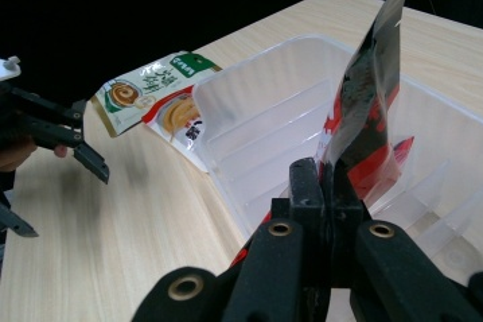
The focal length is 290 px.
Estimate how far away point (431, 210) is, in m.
0.226
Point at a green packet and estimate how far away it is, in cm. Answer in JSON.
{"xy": [127, 96], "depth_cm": 42.3}
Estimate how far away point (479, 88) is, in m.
0.309
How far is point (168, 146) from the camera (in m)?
0.349
